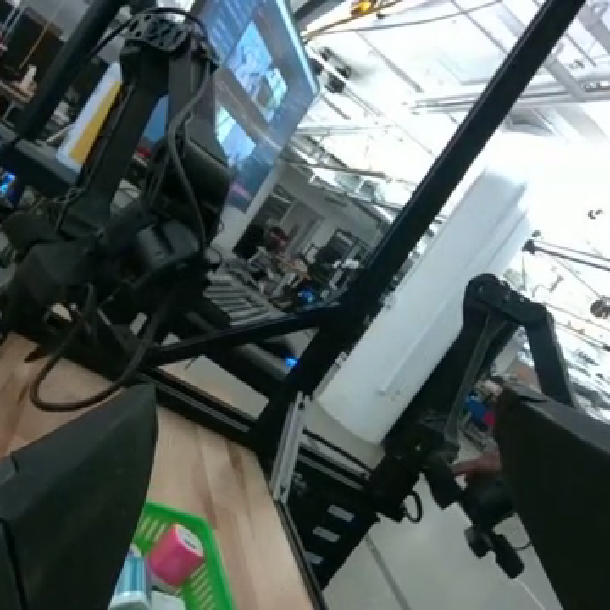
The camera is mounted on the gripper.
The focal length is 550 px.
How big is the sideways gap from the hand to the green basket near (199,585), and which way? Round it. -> left by 7 cm
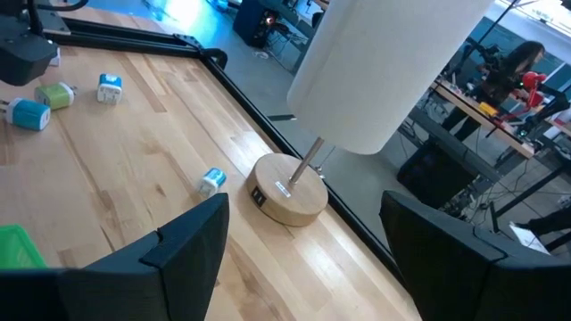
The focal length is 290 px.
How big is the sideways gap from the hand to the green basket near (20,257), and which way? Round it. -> left by 23 cm
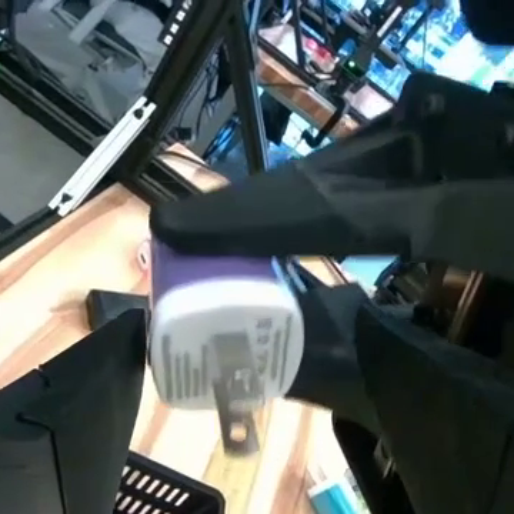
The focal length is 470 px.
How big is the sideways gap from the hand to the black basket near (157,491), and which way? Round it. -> left by 5 cm
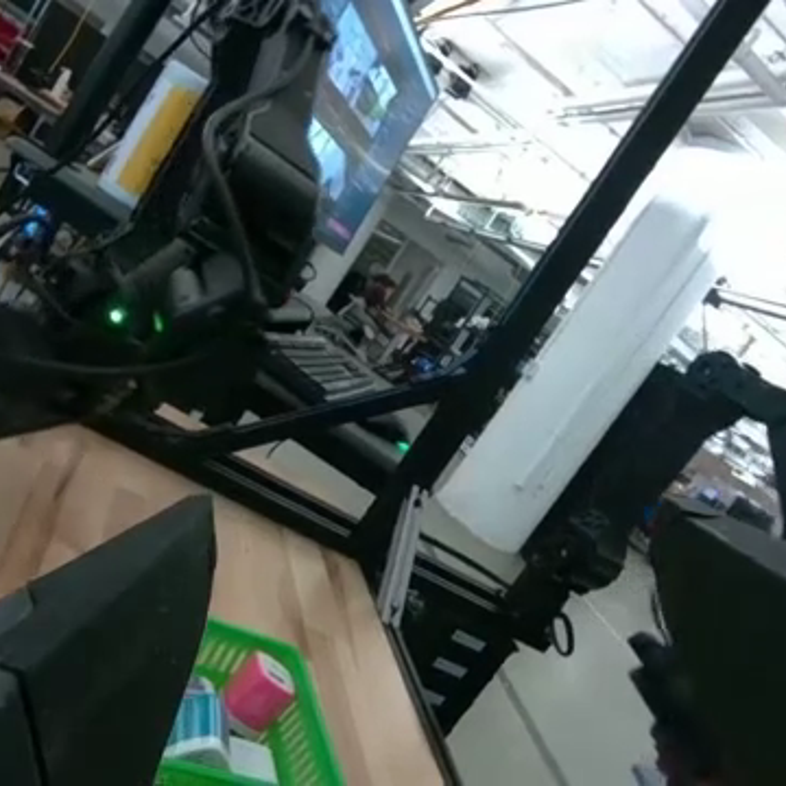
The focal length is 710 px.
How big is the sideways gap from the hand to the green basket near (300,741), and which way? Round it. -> left by 5 cm
